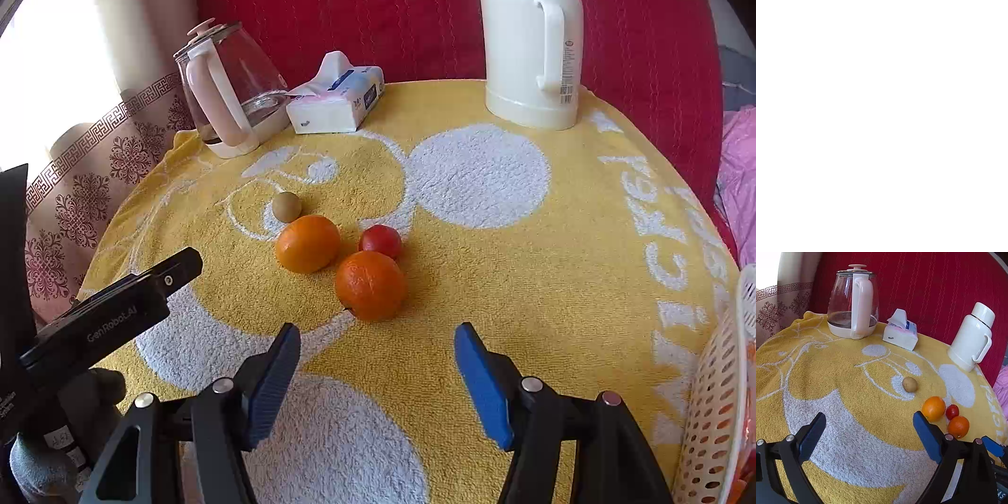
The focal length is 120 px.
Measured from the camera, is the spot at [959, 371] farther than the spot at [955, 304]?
No
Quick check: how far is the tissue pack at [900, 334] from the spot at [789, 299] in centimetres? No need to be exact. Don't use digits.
Sixty-three centimetres
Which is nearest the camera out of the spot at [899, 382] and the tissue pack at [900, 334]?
The spot at [899, 382]
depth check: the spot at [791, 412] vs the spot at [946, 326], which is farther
The spot at [946, 326]
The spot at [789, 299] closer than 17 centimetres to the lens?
No
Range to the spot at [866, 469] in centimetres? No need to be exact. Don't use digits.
Eleven centimetres
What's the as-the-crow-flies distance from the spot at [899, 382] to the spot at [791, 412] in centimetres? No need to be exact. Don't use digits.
Nineteen centimetres
